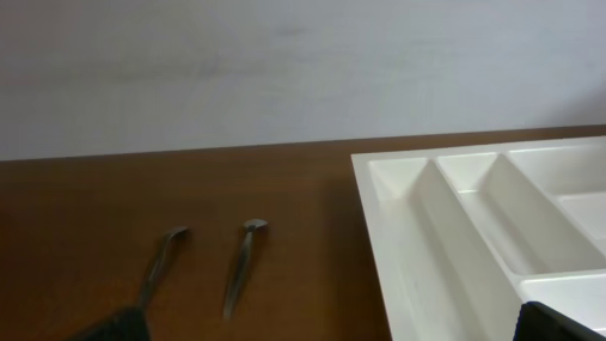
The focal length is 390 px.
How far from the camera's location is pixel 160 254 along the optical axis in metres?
0.411

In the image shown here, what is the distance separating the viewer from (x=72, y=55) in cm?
58.6

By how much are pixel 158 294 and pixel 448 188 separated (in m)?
0.296

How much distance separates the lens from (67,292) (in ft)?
1.233

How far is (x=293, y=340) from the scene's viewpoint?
0.983ft

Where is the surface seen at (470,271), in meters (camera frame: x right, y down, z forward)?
(0.148, 0.089, 0.328)

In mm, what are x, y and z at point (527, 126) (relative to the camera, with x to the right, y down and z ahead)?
(366, -73, 606)

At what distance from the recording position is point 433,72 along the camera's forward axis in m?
0.575

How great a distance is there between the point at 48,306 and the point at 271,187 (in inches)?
10.44

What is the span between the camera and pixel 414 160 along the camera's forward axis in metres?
0.436

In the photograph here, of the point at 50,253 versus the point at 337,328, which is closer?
the point at 337,328

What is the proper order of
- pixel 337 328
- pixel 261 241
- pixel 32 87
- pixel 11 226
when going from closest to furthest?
1. pixel 337 328
2. pixel 261 241
3. pixel 11 226
4. pixel 32 87

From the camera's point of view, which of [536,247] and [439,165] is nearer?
[536,247]

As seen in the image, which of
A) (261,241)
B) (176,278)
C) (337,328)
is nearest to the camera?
(337,328)

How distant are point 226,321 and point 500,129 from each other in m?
0.518

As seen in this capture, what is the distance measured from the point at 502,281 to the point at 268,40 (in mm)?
441

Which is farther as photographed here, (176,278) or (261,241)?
(261,241)

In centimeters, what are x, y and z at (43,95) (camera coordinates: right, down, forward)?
(-38.5, -11.2, 61.3)

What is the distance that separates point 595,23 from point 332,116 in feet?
1.330

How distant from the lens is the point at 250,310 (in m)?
0.332

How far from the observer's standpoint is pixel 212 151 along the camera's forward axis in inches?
25.13

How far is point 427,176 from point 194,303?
0.907 ft

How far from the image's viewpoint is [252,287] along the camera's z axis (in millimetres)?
356
